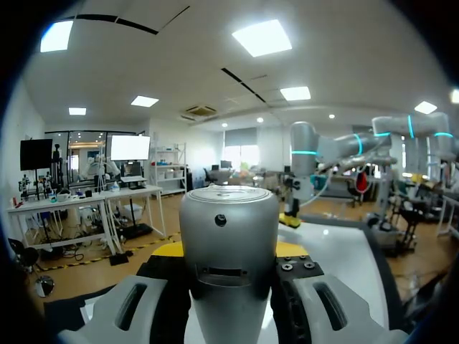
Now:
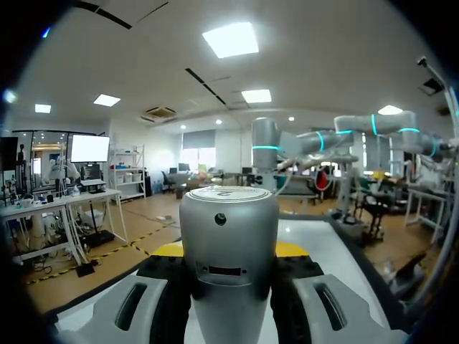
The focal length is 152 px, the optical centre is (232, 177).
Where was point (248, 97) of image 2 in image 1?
[287, 94]
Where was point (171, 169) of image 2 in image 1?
[213, 166]
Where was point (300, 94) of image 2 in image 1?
[338, 91]
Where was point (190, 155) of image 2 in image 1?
[232, 153]
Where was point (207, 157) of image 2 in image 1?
[249, 154]
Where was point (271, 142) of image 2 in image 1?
[309, 147]
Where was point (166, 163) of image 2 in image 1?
[209, 160]
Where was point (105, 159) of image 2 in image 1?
[146, 157]
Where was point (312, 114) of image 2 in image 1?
[351, 111]
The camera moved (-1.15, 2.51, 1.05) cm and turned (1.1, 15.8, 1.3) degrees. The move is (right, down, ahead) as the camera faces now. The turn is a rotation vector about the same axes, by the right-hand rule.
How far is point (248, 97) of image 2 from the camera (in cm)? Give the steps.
Same point in image 1: (287, 94)
Lens distortion: too large to triangulate
Estimated depth ≈ 305.6 cm
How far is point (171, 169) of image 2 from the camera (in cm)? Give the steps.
Same point in image 1: (213, 166)
Lens distortion: too large to triangulate
Estimated depth ≈ 547.3 cm
